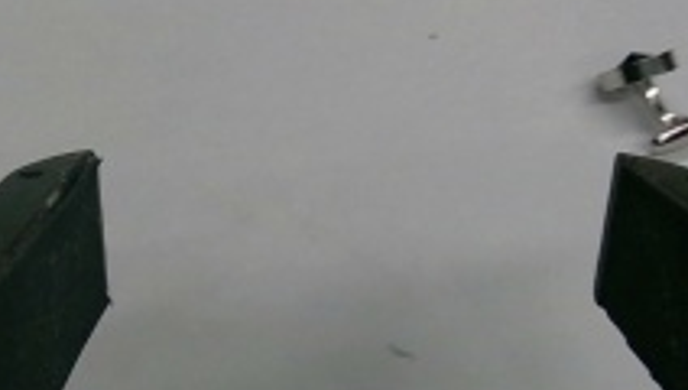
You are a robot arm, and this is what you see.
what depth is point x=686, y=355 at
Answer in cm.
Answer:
about 8.7 centimeters
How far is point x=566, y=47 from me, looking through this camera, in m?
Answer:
about 0.199 meters
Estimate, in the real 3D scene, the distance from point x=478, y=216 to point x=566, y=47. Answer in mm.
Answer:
about 68 millimeters
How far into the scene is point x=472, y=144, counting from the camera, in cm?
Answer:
about 17.2 centimeters
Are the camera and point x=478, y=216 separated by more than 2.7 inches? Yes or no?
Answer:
yes
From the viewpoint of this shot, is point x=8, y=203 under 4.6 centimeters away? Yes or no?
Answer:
no
